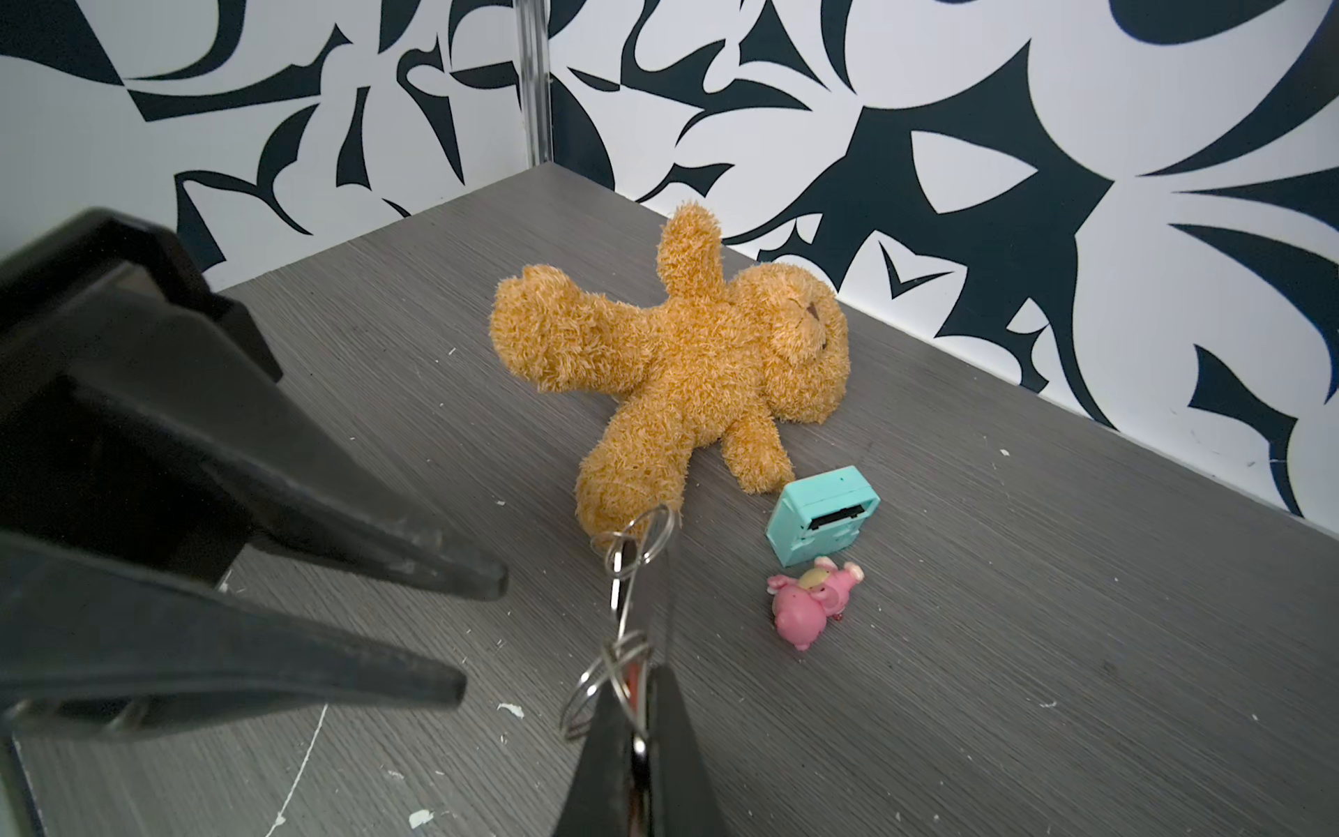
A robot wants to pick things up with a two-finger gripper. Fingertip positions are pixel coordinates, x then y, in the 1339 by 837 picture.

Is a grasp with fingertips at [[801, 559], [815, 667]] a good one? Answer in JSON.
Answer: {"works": false, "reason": "blocked"}

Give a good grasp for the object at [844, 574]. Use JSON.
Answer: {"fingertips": [[748, 598], [873, 612]]}

